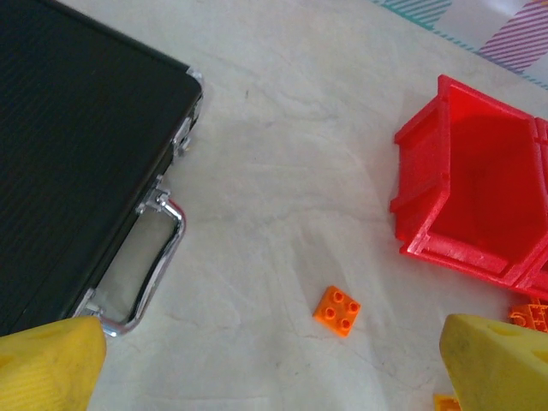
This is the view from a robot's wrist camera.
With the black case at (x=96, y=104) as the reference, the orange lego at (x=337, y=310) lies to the right in the picture.
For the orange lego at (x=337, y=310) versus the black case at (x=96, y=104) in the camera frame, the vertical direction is down.
